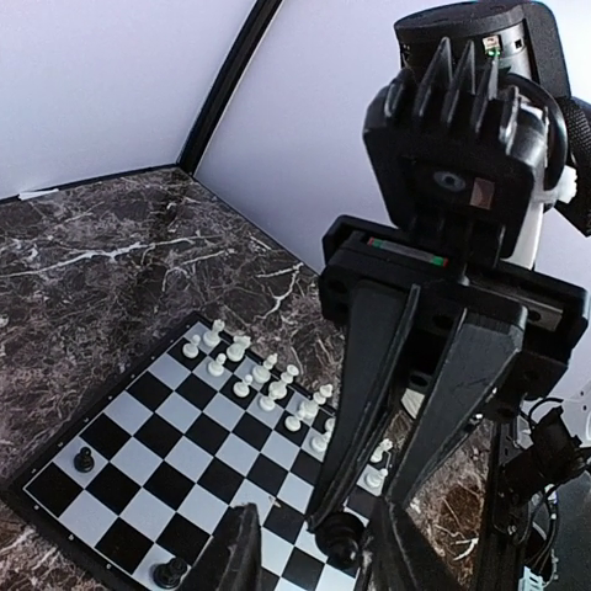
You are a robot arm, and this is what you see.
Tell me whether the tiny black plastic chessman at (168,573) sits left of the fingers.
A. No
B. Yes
B

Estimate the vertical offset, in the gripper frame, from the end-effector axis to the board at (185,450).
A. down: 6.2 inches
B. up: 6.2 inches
A

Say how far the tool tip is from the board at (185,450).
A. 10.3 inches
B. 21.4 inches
A

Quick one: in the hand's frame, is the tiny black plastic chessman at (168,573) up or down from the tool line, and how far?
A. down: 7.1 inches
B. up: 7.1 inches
A

